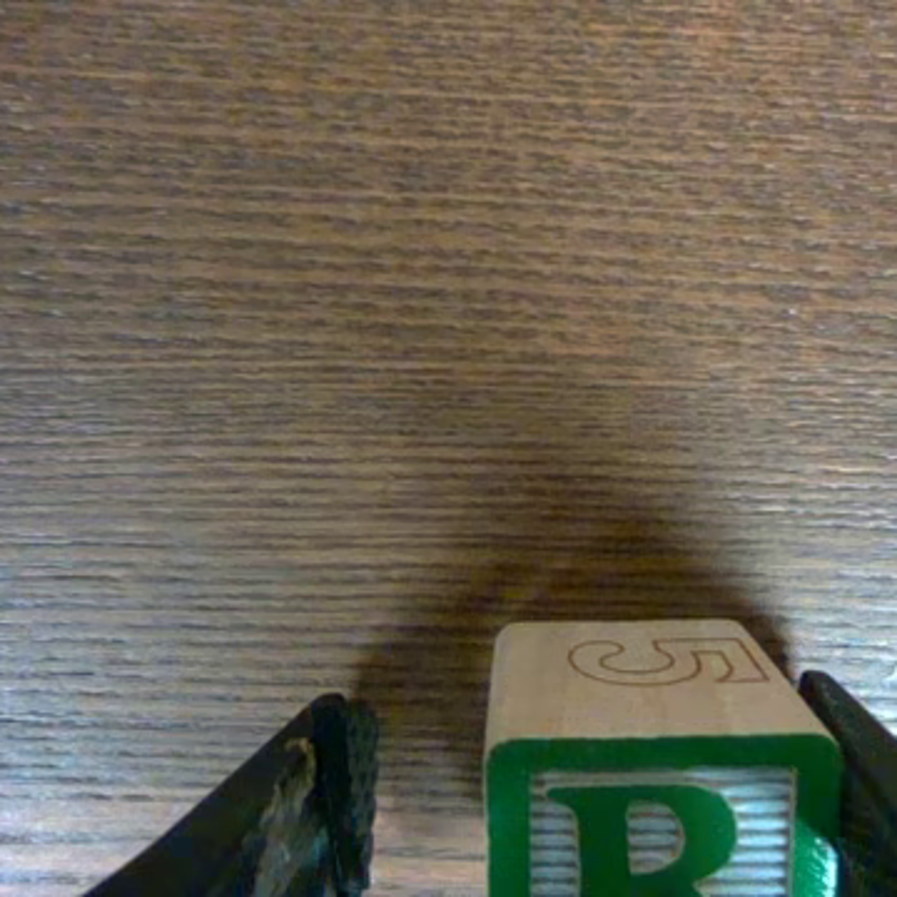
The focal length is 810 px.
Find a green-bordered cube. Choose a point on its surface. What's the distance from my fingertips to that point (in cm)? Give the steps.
Where the fingertips would meet: at (544, 736), depth ≈ 9.5 cm
Green-bordered cube: at (659, 746), depth ≈ 7.0 cm
Forward = object depth - fingertip depth = 7.0 - 9.5 = -2.5 cm
Right of the fingertips ≈ 1.0 cm
Down from the fingertips ≈ -0.8 cm
Total distance = sqrt(forward^2 + right^2 + down^2) = sqrt((-2.5)^2 + 1.0^2 + (-0.8)^2) = 2.8 cm
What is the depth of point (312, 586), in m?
0.099
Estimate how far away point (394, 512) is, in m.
0.098
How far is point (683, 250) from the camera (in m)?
0.096
